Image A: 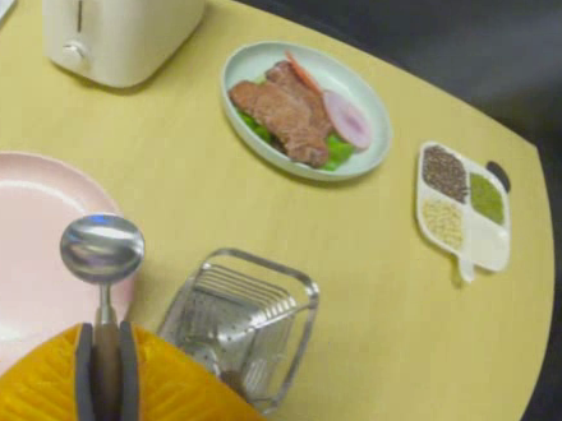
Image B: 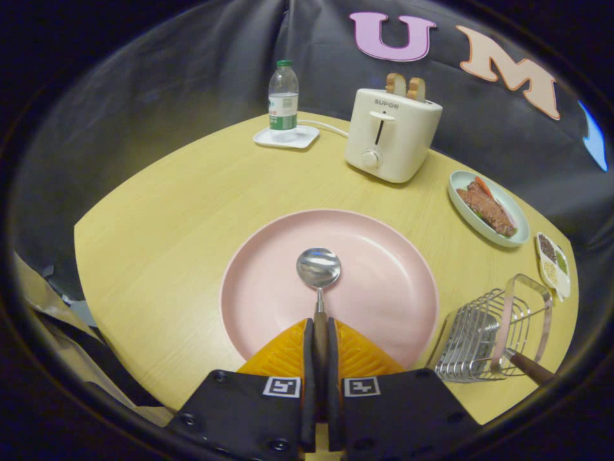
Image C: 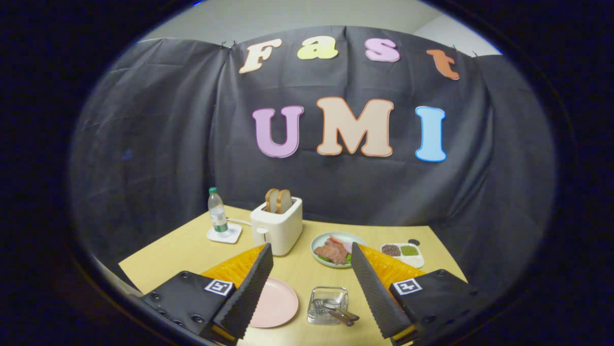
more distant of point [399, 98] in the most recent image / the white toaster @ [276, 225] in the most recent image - Point [399, 98] in the most recent image.
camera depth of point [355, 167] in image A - 43 cm.
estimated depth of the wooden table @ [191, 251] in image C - 44 cm.
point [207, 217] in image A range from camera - 36 cm.
